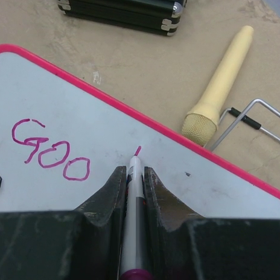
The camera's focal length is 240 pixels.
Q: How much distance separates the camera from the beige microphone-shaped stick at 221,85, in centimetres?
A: 35.9 centimetres
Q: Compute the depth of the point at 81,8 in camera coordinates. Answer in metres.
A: 0.393 metres
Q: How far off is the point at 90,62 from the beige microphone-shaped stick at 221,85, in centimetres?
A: 21.3 centimetres
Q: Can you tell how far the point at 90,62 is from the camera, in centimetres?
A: 39.3 centimetres
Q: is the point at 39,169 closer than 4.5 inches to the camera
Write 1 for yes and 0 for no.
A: 0
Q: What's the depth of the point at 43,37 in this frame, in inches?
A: 15.8 inches
